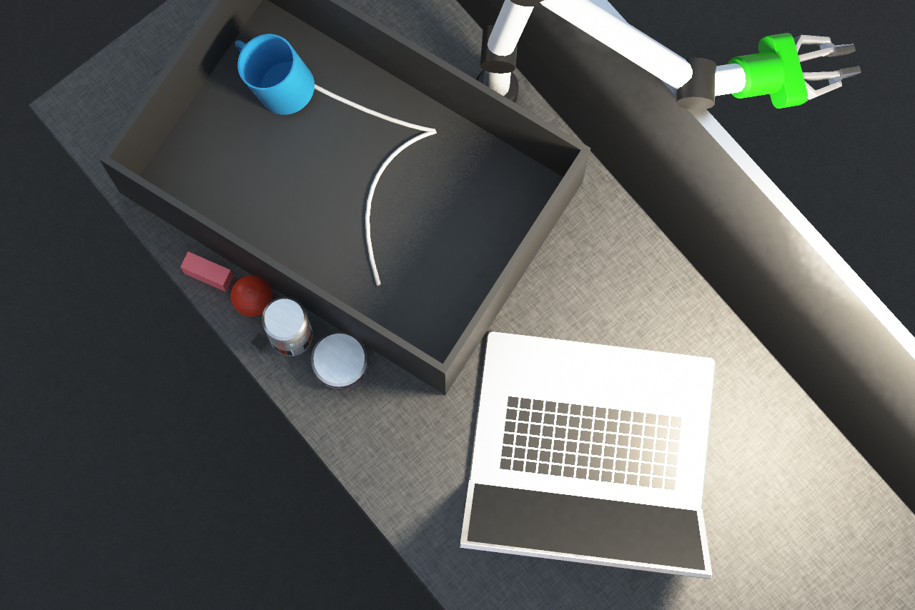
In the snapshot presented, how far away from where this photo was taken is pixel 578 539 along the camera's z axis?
2578 mm

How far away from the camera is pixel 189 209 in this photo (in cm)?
266.4

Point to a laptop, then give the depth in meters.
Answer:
[591,455], 2.742 meters

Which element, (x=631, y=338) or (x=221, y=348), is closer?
(x=631, y=338)

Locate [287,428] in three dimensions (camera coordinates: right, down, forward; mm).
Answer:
(-332, 243, 3577)

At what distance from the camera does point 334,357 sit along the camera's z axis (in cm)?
275.2

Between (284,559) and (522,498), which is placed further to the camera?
(284,559)

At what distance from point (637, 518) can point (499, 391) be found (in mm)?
287

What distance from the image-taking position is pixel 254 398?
359.1cm

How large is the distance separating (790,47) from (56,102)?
3.750 ft

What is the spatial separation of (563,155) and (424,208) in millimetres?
239

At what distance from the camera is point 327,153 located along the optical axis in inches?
112.56

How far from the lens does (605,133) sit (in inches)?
115.06

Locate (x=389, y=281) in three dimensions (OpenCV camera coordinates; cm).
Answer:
(-10.4, -3.6, 281.2)

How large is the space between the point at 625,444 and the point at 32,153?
155.8 centimetres

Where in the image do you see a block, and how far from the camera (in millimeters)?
[259,342], 2783 millimeters

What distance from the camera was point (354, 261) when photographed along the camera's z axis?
2.82 m

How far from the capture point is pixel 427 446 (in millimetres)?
2757

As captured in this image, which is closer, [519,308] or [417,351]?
[417,351]
